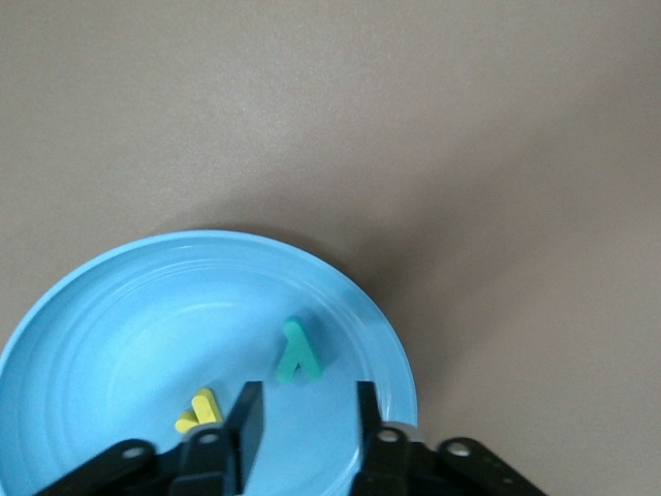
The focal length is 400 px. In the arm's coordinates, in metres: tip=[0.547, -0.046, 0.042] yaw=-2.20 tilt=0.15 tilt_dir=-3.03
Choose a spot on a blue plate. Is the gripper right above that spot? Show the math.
Blue plate: pixel (134, 309)
Spot straight below the gripper: (305, 362)
Gap right in the image ≈ -0.082 m
Gap up in the image ≈ 0.029 m
Image right, in the arm's axes = (cos(yaw), sin(yaw)) = (cos(-2.20), sin(-2.20)) = (-0.589, -0.808)
Image up, in the arm's axes = (-sin(yaw), cos(yaw)) = (0.808, -0.589)
Move = gap right * image right + gap up * image up = -0.082 * (-0.589, -0.808) + 0.029 * (0.808, -0.589) = (0.072, 0.049) m
New position = tip + move = (0.547, -0.046) + (0.072, 0.049) = (0.619, 0.003) m
Distance to move = sqrt(0.072^2 + 0.049^2) = 0.087 m
Lined up (within 0.02 m)? 0.087 >= 0.02, so no
